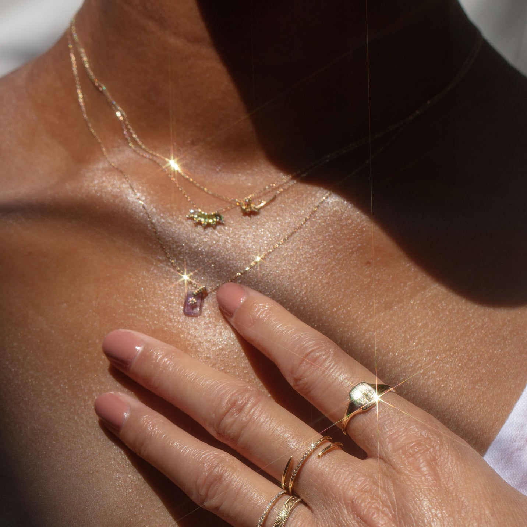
What's the camera depth reading for the gold signet ring @ (363, 400)? Use a full sentence. Seen from the camera, the gold signet ring @ (363, 400) lies at a depth of 208 mm.
Need depth of the gold charm pendant @ (205, 218) from the camera. Use a full sentence. The distance between the lens and the gold charm pendant @ (205, 218) is 256 mm.
distance from camera to the gold band ring @ (299, 465)? Use a full sentence. Along the camera's viewing axis, the gold band ring @ (299, 465) is 205 mm out.
Say the depth of the surface at (508, 223). Use a full sentence. The depth of the surface at (508, 223) is 247 mm.
Measure how far the gold band ring @ (299, 465) and the surface at (434, 243) are from each other. Use a full sentence. The surface at (434, 243) lies at a distance from the gold band ring @ (299, 465) of about 86 mm.
How far does the gold charm pendant @ (205, 218) sit from the gold signet ring @ (363, 400)? Use a full sentence. distance from the gold signet ring @ (363, 400) to the gold charm pendant @ (205, 218) is roughly 86 mm
What's the distance between the surface at (508, 223) and the surface at (269, 211)? Use a full sentence. The 3D distance between the surface at (508, 223) and the surface at (269, 211) comes to 79 mm.
Work out whether the surface at (269, 211) or the surface at (378, 364) is the more distant one. Use a full sentence. Given the surface at (269, 211) and the surface at (378, 364), the farther one from the lens is the surface at (269, 211).
